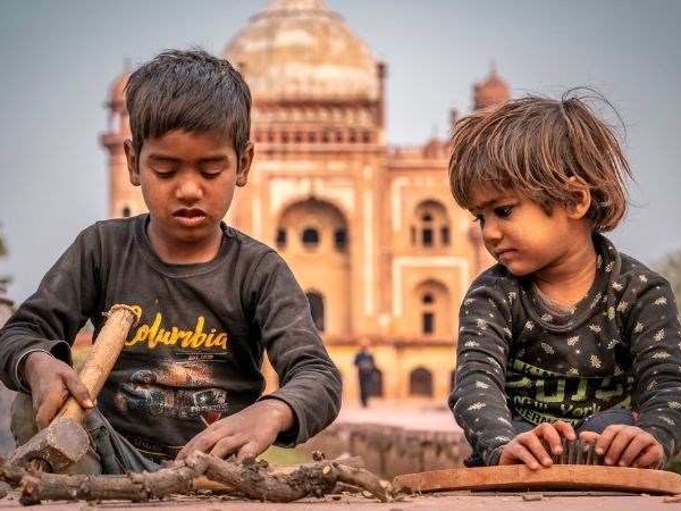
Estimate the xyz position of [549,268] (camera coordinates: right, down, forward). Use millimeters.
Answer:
(496, 31, 4039)

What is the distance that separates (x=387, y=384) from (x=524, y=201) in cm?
4057

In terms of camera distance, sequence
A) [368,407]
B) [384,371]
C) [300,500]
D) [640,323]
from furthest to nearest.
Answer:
[384,371] > [368,407] > [640,323] > [300,500]

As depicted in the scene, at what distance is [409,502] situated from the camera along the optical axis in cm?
303

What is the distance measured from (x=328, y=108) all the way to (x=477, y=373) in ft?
147

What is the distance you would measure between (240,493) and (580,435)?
0.76 meters

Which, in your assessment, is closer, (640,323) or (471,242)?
(640,323)

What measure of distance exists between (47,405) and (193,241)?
0.74 metres

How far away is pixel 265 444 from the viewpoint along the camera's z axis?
3.18m

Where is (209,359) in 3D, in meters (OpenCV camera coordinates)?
(-0.29, 0.23, 3.83)

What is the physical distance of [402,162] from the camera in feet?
155

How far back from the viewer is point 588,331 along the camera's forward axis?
12.9 feet

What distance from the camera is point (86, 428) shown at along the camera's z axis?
135 inches

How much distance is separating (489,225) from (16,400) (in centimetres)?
114

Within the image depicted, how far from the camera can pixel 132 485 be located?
283cm

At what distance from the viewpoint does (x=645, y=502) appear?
3.05 m

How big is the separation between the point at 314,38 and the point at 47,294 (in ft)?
158

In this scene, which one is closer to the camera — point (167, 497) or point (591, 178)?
point (167, 497)

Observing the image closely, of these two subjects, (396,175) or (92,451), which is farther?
(396,175)

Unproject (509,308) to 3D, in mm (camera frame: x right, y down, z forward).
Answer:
(394, 123, 3979)

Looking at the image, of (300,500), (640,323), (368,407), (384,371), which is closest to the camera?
(300,500)

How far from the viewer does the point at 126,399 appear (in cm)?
380

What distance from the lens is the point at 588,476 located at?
3.23 meters
